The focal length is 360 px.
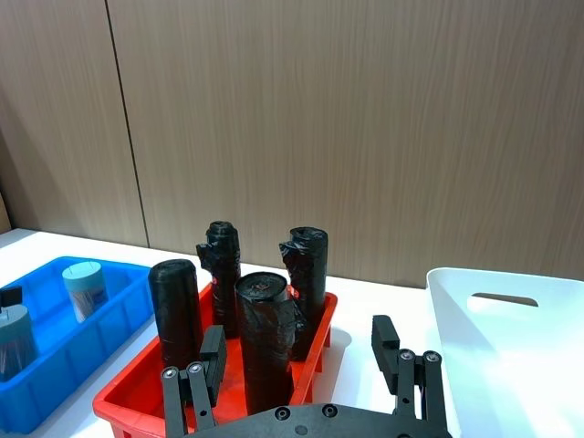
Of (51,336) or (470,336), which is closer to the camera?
(470,336)

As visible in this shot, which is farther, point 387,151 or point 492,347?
point 387,151

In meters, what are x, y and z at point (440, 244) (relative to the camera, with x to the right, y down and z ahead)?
(0.240, 0.039, 0.574)

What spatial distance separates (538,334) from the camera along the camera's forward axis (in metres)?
0.43

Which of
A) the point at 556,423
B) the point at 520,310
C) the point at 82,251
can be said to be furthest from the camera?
the point at 82,251

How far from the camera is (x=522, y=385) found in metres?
0.41

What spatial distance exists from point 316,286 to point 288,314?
0.12 metres

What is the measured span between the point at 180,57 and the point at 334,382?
1.799ft

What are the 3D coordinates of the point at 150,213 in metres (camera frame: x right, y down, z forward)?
(-0.287, -0.013, 0.733)

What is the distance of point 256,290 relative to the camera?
31.0cm

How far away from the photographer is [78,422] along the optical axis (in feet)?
1.23

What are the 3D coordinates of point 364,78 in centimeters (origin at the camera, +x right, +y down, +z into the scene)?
(10.8, -20.6, 52.0)

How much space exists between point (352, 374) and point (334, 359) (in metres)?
0.03

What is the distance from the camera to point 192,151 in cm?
65.3

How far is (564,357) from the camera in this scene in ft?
1.38

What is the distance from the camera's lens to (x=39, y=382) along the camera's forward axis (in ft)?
1.19

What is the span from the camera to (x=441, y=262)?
1.918ft

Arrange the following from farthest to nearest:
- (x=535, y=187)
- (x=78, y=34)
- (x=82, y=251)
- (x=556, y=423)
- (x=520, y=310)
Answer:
1. (x=82, y=251)
2. (x=78, y=34)
3. (x=535, y=187)
4. (x=520, y=310)
5. (x=556, y=423)

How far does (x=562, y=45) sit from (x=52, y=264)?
30.20 inches

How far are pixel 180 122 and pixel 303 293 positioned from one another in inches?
15.67

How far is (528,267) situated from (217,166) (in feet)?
1.75

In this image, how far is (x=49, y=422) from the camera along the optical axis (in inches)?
14.73
